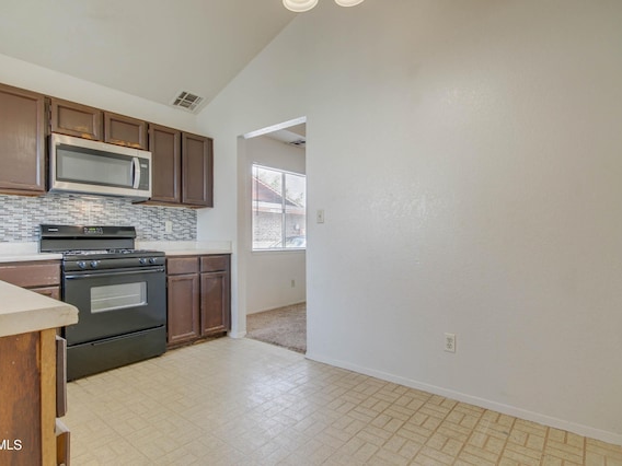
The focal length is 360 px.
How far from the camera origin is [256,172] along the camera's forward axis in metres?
4.90

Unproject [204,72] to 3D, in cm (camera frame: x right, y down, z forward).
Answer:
(-106, -159, 348)

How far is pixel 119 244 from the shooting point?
10.7 feet

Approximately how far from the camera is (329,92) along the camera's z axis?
2.98 m

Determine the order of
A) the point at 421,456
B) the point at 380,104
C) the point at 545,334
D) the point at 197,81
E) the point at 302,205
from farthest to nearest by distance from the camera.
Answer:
1. the point at 302,205
2. the point at 197,81
3. the point at 380,104
4. the point at 545,334
5. the point at 421,456

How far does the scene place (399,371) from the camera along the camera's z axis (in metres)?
2.61

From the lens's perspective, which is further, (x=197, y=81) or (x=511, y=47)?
(x=197, y=81)

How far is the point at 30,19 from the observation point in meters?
2.47

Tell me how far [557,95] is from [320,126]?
1.63 m

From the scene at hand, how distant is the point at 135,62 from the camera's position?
3105 millimetres

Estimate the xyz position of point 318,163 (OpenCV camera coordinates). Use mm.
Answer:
(56, -595, 3046)

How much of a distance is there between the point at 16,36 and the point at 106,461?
2.96 m

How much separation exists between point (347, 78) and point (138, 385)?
2.81 metres

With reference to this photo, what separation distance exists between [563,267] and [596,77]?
1.03 metres

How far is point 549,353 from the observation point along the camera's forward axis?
2064 millimetres

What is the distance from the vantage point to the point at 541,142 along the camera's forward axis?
2.09 metres

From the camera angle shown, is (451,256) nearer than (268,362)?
Yes

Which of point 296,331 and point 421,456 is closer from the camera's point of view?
point 421,456

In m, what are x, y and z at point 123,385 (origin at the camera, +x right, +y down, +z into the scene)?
(-1.35, 1.09, 2.49)

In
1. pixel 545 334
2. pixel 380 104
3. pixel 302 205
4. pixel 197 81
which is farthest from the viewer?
pixel 302 205

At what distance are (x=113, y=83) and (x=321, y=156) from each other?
2.08 meters

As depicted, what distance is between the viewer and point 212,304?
11.7ft

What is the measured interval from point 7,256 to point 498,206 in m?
3.18
